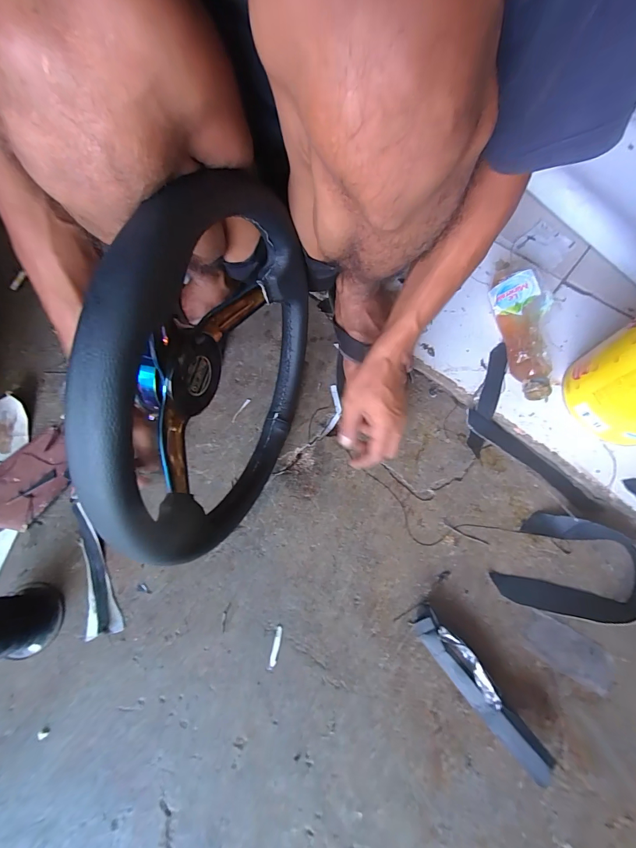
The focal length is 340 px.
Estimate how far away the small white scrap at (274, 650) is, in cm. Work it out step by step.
Edge pixels: (280, 625), (270, 671)
Physical size ≈ 5.6 cm
Size in pixels = √((280 − 270)² + (671 − 625)²) = 47 px
Depth = focal length × physical size / size in pixels = 340 × 5.6 / 47 = 40.5 cm
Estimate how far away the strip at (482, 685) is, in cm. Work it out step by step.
Edge pixels: (417, 609), (550, 781)
Physical size ≈ 25.0 cm
Size in pixels = √((550 − 417)² + (781 − 609)²) = 217 px
Depth = focal length × physical size / size in pixels = 340 × 25.0 / 217 = 39.2 cm
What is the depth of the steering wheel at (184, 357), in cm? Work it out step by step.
Edge pixels: (222, 170), (149, 564)
Physical size ≈ 38.5 cm
Size in pixels = √((222 − 149)² + (564 − 170)²) = 401 px
Depth = focal length × physical size / size in pixels = 340 × 38.5 / 401 = 32.6 cm
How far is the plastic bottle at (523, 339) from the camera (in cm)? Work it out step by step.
Edge pixels: (507, 262), (545, 399)
Physical size ≈ 21.7 cm
Size in pixels = √((545 − 507)² + (399 − 262)²) = 142 px
Depth = focal length × physical size / size in pixels = 340 × 21.7 / 142 = 52.0 cm
